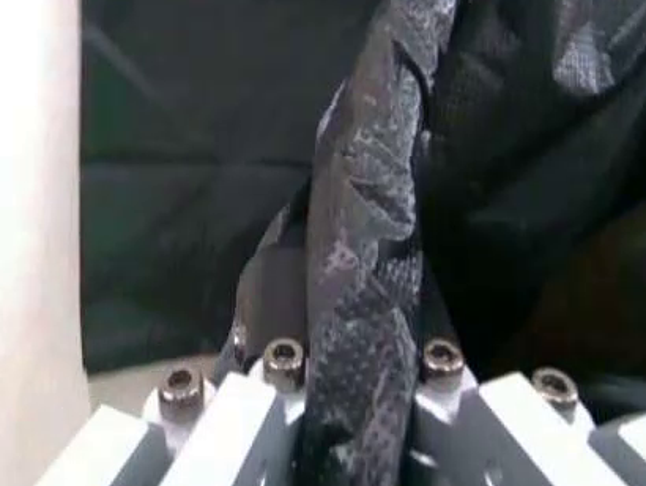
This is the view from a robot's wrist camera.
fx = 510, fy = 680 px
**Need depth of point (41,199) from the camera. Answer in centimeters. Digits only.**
32.3

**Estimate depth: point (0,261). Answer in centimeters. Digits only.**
32.4

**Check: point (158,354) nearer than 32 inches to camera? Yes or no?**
Yes

